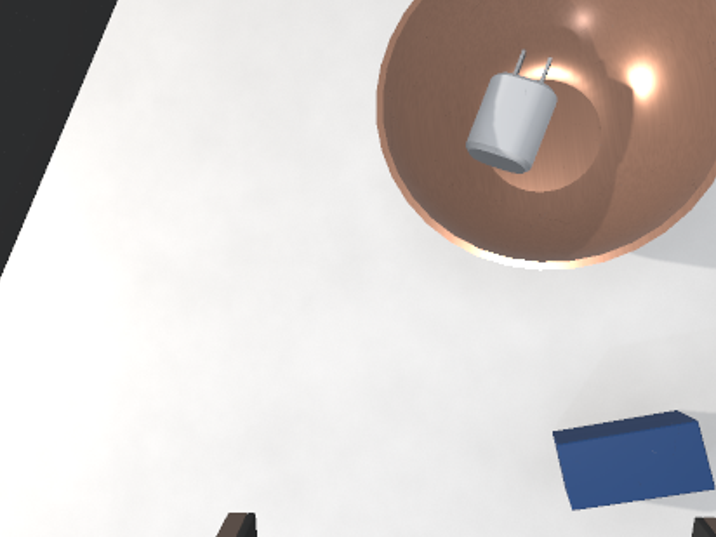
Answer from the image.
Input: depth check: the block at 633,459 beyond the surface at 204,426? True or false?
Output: false
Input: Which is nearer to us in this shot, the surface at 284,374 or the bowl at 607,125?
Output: Going with the bowl at 607,125.
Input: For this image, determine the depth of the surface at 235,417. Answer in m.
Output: Around 0.284 m.
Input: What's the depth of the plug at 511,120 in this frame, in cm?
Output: It's 22.9 cm away.
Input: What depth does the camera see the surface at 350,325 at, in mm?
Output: Its depth is about 272 mm.
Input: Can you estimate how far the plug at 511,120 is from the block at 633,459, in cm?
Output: roughly 15.2 cm
